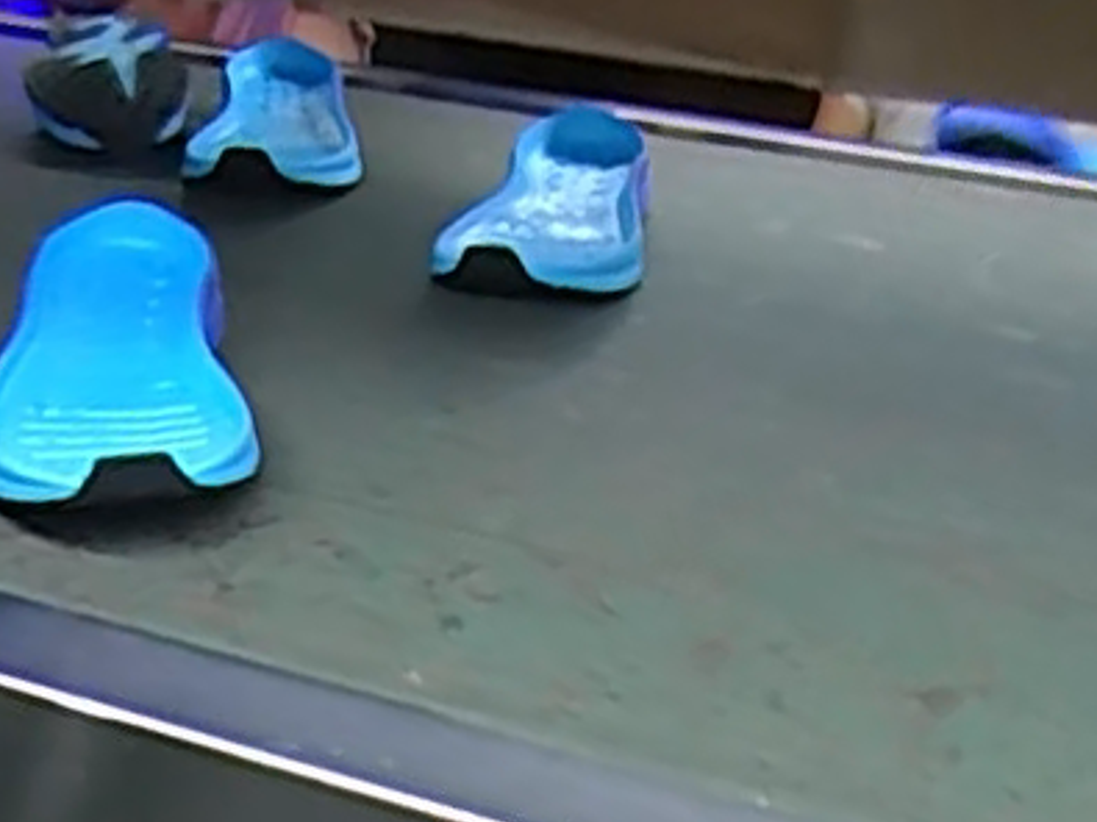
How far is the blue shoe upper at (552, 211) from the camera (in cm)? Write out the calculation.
Edges: (431, 246), (645, 245)
Physical size ≈ 11.7 cm
Size in pixels = √((645 − 431)² + (246 − 245)²) = 214 px
Focal length ≈ 1660 px
Depth = focal length × physical size / size in pixels = 1660 × 11.7 / 214 = 90.8 cm
